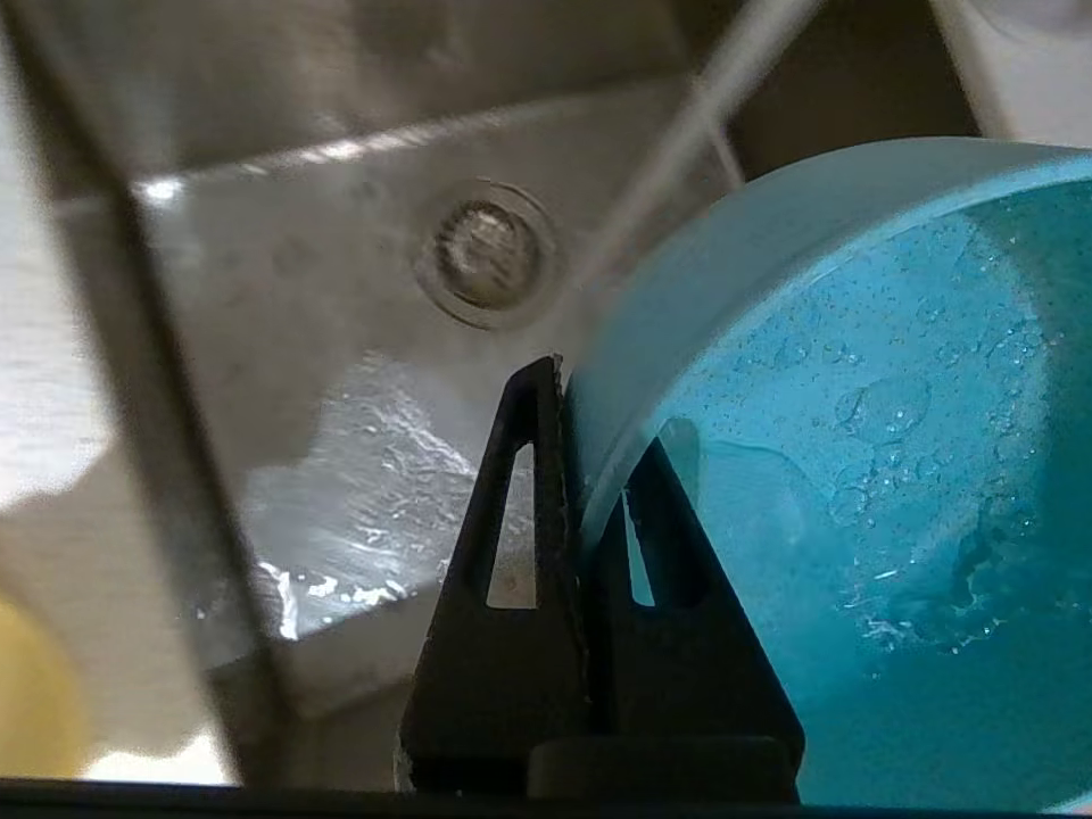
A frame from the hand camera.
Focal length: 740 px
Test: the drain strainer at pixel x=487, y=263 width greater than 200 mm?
No
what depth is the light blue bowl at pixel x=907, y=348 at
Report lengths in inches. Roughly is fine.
Approx. 6 in
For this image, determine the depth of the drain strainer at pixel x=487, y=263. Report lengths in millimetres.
Approx. 573 mm
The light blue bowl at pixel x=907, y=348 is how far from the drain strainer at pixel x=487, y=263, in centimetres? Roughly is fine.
Approx. 45 cm
